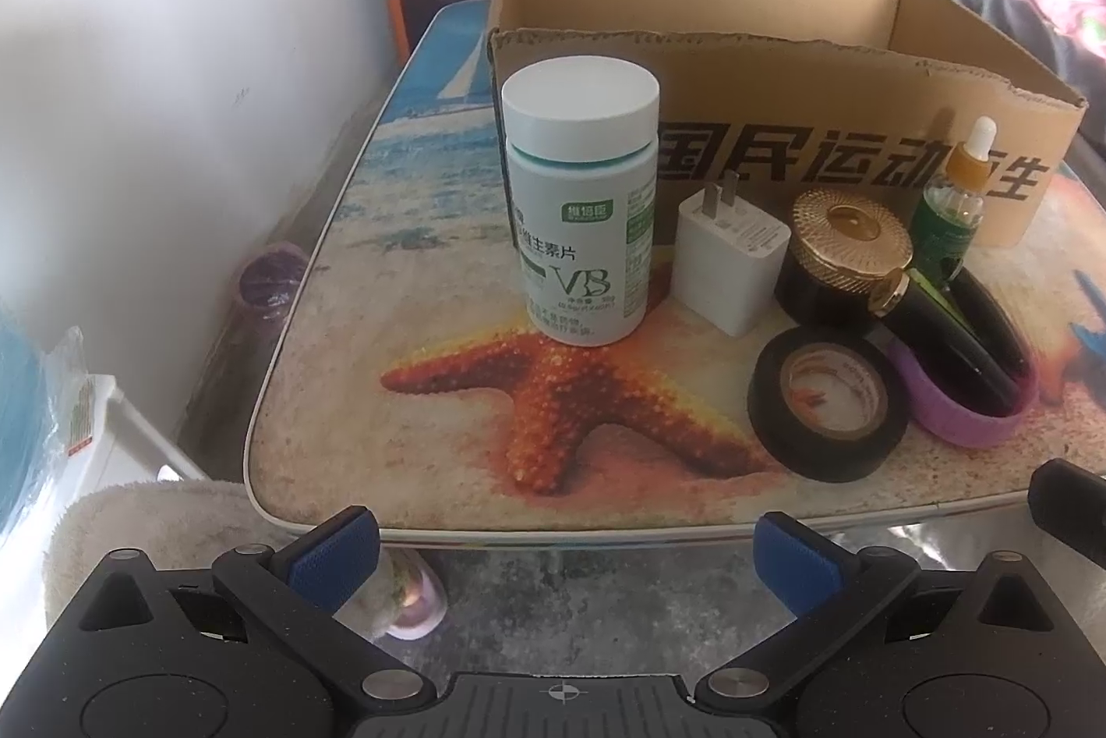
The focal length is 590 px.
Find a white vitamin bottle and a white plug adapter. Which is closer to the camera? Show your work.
White vitamin bottle: pixel (581, 211), depth ≈ 19.0 cm
White plug adapter: pixel (733, 258), depth ≈ 22.0 cm
Depths: 19.0 < 22.0
Answer: white vitamin bottle
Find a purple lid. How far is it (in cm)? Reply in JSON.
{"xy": [970, 402], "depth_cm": 20.1}
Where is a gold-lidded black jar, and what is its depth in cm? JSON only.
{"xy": [846, 258], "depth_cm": 21.5}
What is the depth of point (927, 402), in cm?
20.3
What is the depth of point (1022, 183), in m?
0.242
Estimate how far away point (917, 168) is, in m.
0.240
